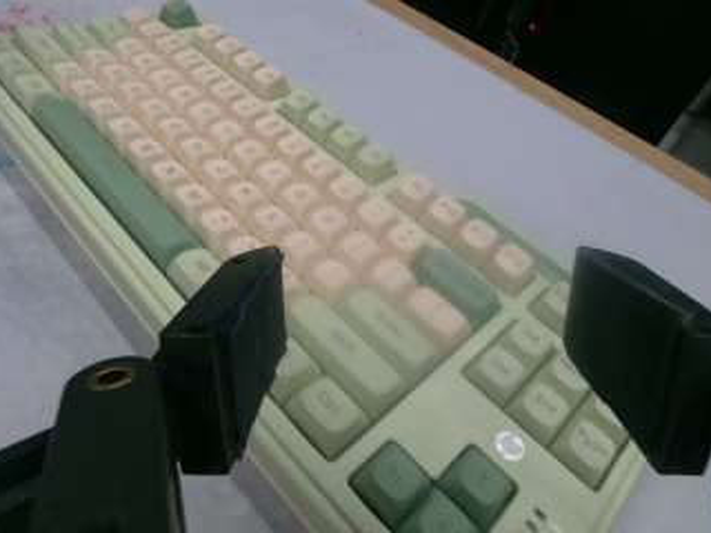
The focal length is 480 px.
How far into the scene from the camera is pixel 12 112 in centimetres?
23.4

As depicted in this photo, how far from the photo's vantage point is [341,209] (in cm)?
21.8

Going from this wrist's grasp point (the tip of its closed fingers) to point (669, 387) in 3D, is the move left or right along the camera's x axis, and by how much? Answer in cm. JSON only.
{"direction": "right", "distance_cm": 3.2}

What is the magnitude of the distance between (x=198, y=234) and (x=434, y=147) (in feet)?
0.627

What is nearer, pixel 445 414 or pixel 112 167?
pixel 445 414

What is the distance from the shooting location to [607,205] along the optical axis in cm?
32.5

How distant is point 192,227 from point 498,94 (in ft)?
1.040

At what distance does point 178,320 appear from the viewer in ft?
0.239

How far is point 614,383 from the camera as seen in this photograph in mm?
84

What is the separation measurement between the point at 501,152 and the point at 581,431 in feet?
0.770

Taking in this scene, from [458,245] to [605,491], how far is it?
10.8 centimetres

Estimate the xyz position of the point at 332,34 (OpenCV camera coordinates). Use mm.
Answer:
(-20, -206, 430)

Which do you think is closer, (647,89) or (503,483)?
(503,483)

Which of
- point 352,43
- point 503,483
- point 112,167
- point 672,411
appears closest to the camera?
point 672,411

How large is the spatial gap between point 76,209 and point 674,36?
5.565ft

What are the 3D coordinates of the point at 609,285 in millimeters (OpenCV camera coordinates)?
(47, 3, 86)

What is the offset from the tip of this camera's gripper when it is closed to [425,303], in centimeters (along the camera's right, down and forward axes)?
(1.1, 0.8, 7.4)

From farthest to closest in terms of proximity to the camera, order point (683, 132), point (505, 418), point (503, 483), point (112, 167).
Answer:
point (683, 132)
point (112, 167)
point (505, 418)
point (503, 483)

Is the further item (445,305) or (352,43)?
(352,43)

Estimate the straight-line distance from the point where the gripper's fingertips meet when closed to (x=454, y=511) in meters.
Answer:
0.068

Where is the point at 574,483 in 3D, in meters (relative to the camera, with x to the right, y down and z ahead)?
(0.071, 0.071, 0.152)

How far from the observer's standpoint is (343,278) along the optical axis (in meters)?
0.188

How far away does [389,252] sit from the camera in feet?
0.670

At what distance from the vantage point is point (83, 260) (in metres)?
0.209

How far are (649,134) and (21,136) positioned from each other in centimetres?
170.5

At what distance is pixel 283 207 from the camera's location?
0.707 ft

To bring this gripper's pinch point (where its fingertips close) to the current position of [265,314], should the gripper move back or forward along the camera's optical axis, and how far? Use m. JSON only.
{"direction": "back", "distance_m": 0.023}
